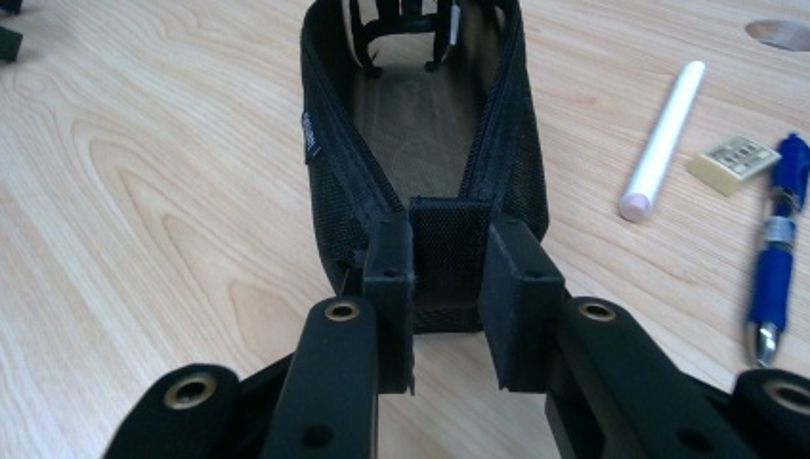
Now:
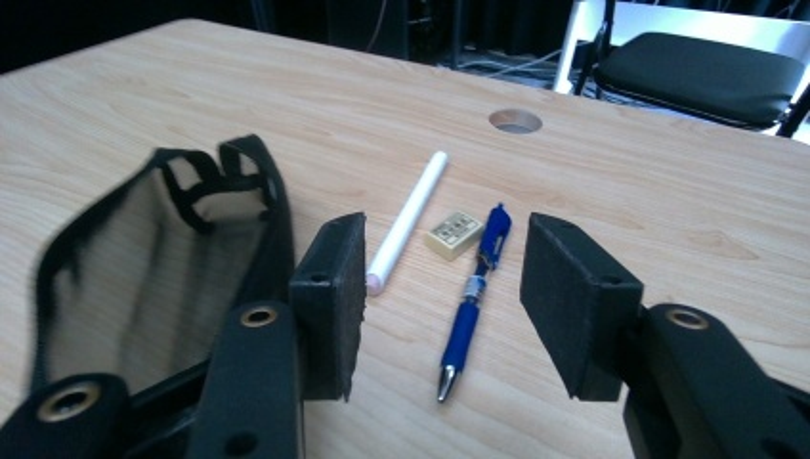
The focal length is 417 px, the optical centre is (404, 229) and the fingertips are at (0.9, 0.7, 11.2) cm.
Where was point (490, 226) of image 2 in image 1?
[786, 160]
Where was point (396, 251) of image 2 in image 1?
[662, 173]
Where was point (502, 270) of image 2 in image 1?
[805, 218]
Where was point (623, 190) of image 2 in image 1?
out of view
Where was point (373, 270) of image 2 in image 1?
[638, 190]
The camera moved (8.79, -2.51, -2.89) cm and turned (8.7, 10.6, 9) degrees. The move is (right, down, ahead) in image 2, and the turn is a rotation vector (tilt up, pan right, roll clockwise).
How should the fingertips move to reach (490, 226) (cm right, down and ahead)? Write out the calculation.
Same point in image 1: (786, 160)
Lens distortion: small
Without the rotation = (786, 160) rotated by (-8.7, -10.6, -9) degrees = (650, 184)
Shift in x = 650 - 490 = 160 px
Pixels from centre = 650 - 404 = 246 px
Depth = (focal length × move right - pixels from centre × move ahead) / shift = (417 × 8.79 - 246 × (-2.89)) / 160 = (3665.43 - (-710.94)) / 160 = 4376.37 / 160 = 27.4 cm
Right of the camera = (x - centre x) × depth / focal length = (490 - 404) × 27.4 / 417 = 5.7 cm
Down from the camera = (y - centre y) × depth / focal length = (226 - 229) × 27.4 / 417 = -0.2 cm
Offset = (right, down, depth) - fingertips = (5.7, -0.2, 27.4) - (0.9, 0.7, 11.2) = (4.8, -0.9, 16.2) cm
Between the fingers? no
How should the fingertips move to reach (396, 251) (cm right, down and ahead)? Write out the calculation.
Same point in image 1: (662, 173)
Lens distortion: small
Without the rotation = (662, 173) rotated by (-8.7, -10.6, -9) degrees = (557, 209)
Shift in x = 557 - 396 = 161 px
Pixels from centre = 557 - 404 = 153 px
Depth = (focal length × move right - pixels from centre × move ahead) / shift = (417 × 8.79 - 153 × (-2.89)) / 161 = (3665.43 - (-442.17)) / 161 = 4107.6 / 161 = 25.5 cm
Right of the camera = (x - centre x) × depth / focal length = (396 - 404) × 25.5 / 417 = -0.5 cm
Down from the camera = (y - centre y) × depth / focal length = (251 - 229) × 25.5 / 417 = 1.3 cm
Offset = (right, down, depth) - fingertips = (-0.5, 1.3, 25.5) - (0.9, 0.7, 11.2) = (-1.4, 0.6, 14.3) cm
Between the fingers? no
